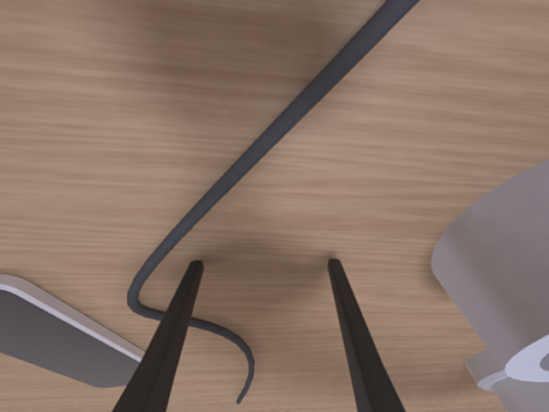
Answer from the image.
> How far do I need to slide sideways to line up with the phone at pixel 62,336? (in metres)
0.131 metres to the left
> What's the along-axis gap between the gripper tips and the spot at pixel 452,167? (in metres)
0.006 metres
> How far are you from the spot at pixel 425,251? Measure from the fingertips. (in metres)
0.085 metres
